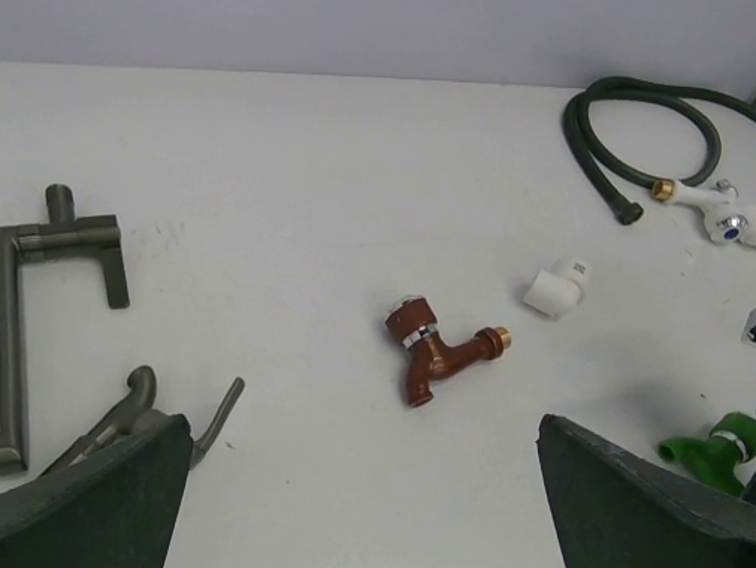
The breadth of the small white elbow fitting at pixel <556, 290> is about 4.8 cm.
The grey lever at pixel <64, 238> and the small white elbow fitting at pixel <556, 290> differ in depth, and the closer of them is the grey lever.
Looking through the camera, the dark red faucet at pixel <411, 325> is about 45.3 cm away.
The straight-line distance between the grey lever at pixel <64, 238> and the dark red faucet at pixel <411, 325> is 26.8 cm.
